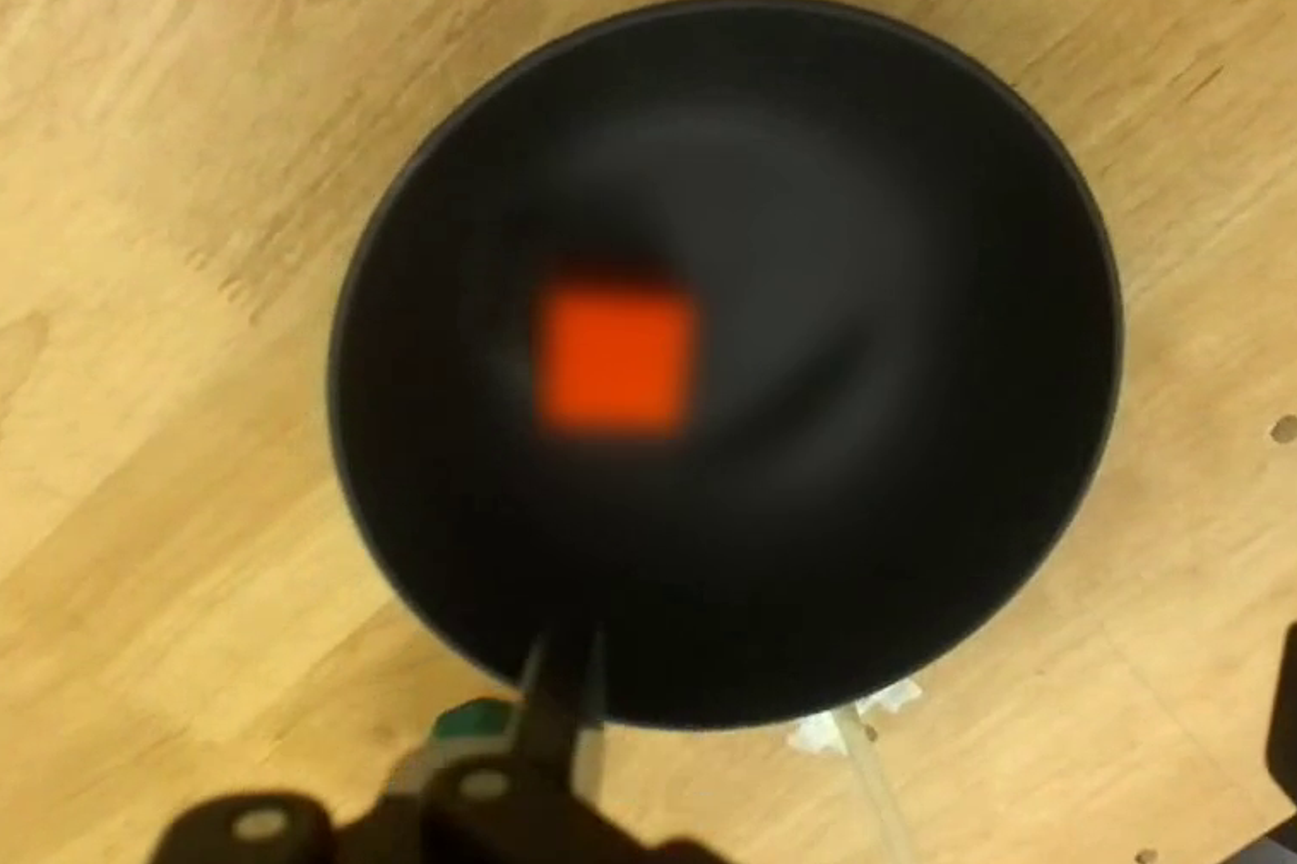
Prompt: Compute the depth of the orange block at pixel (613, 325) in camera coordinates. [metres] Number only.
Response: 0.302

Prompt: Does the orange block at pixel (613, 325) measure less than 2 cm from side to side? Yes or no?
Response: no

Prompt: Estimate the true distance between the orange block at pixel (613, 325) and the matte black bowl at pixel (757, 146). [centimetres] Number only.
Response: 5.5

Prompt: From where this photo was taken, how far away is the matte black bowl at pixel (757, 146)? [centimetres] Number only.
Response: 30.1

